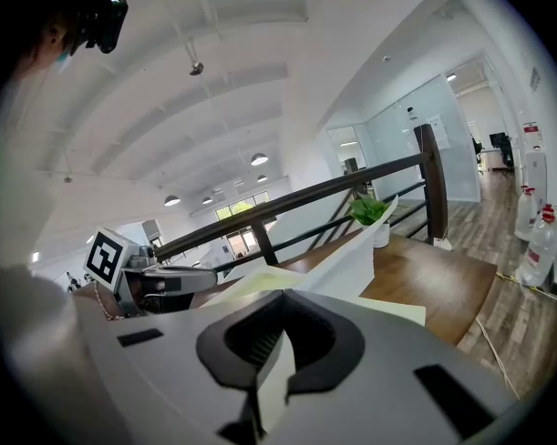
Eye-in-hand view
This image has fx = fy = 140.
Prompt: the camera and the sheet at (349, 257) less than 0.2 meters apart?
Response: yes

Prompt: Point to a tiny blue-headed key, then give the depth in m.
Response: This image doesn't seem to have a tiny blue-headed key in it.

